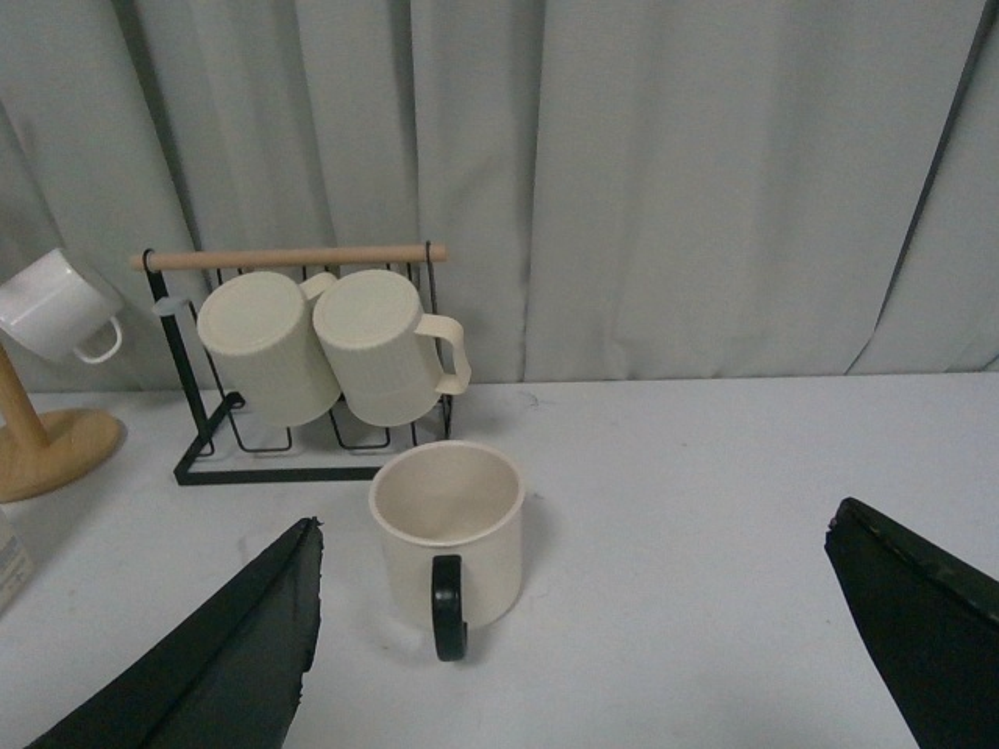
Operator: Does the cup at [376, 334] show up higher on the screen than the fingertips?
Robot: yes
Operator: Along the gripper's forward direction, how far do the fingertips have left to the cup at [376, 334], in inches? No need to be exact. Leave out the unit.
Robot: 12
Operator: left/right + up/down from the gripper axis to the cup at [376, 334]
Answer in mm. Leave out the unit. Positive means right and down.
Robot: -90, 109
